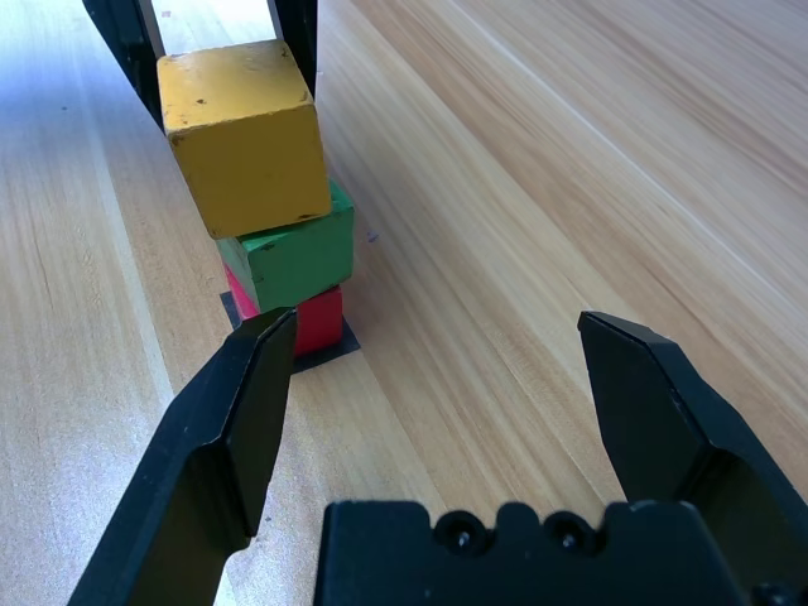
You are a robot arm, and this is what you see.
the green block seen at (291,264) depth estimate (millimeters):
172
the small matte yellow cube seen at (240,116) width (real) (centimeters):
3.8
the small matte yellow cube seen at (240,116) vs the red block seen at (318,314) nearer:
small matte yellow cube
